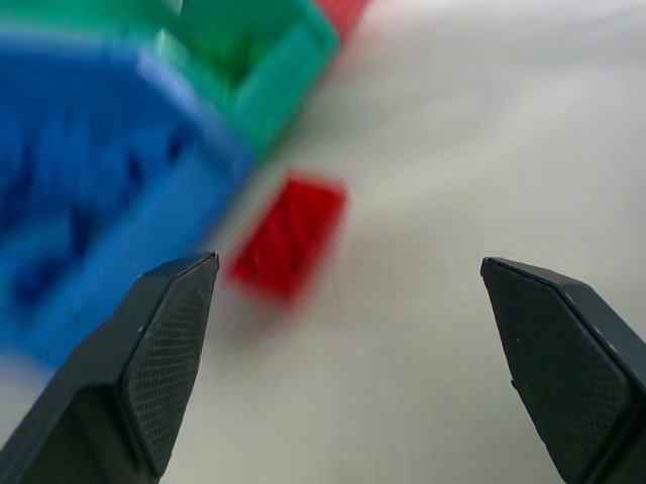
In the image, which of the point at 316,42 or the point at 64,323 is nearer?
the point at 64,323

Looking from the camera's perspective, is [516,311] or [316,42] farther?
[316,42]

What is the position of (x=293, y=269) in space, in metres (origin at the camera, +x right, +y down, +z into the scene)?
(-0.012, 0.011, 0.163)

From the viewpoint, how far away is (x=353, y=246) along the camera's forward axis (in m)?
0.190

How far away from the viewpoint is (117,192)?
7.95 inches

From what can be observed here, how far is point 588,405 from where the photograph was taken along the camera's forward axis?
0.063 m

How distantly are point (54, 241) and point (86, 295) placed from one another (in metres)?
0.077

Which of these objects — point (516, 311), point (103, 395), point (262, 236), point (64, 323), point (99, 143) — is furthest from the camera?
point (99, 143)

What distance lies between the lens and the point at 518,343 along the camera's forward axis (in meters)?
0.084

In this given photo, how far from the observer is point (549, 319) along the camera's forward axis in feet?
0.240

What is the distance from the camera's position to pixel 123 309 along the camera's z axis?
0.220 feet

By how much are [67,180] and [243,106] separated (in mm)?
107

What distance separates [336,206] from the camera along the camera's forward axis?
18.3 cm

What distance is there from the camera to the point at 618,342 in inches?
2.41

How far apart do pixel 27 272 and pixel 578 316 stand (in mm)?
217

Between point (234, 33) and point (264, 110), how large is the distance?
0.097 m

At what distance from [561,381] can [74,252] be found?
0.205 metres

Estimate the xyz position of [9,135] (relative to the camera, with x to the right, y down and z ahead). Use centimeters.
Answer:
(-17.9, -6.2, 22.5)

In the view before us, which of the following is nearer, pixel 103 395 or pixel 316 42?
pixel 103 395

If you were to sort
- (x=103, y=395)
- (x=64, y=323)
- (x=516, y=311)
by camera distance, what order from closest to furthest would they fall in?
(x=103, y=395) → (x=516, y=311) → (x=64, y=323)

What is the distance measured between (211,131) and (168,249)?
2.30 inches

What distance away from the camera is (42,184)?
0.220 meters

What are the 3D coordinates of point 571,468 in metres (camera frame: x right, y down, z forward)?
(0.042, 0.038, 0.067)
